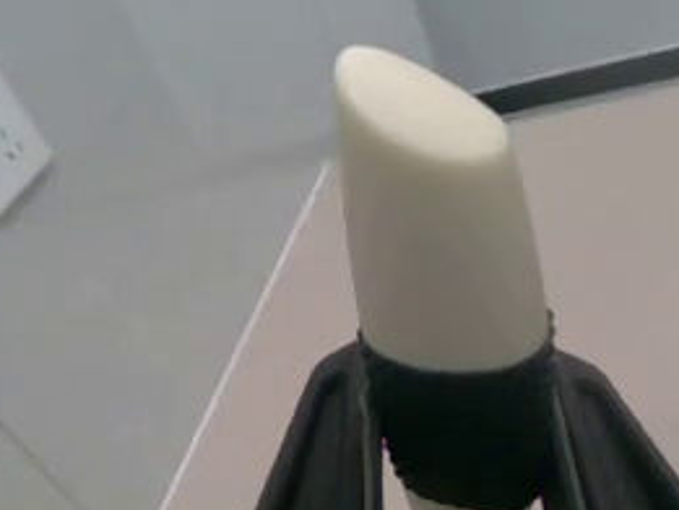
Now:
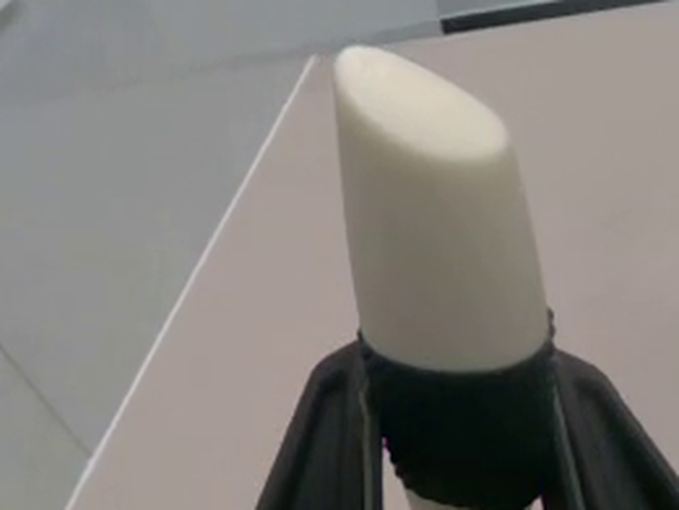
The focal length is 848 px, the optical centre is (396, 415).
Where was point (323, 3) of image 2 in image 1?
[332, 117]
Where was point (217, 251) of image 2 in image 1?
[241, 361]
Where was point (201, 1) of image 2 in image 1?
[216, 134]
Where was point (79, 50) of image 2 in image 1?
[105, 196]
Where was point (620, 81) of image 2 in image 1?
[610, 176]
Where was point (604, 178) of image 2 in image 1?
[598, 271]
